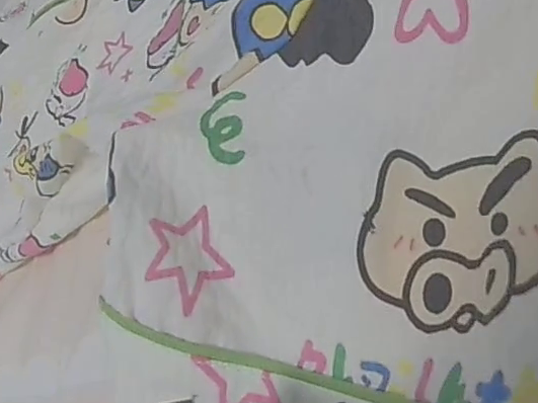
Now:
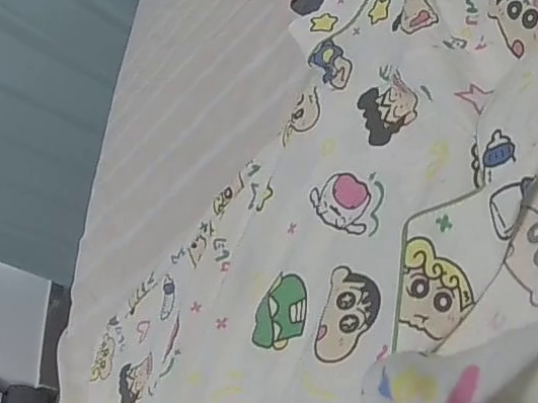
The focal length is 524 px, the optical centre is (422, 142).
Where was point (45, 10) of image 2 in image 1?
out of view
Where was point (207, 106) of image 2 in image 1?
out of view
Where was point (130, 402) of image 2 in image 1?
out of view
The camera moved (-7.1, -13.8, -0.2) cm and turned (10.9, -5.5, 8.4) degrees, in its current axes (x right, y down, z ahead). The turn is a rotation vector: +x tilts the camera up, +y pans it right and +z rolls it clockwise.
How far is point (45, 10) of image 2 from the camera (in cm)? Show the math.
In image 1: out of view, so can't triangulate
Depth ≈ 125.9 cm
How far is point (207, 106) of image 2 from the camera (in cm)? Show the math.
In image 1: out of view, so can't triangulate
Depth ≈ 54.8 cm
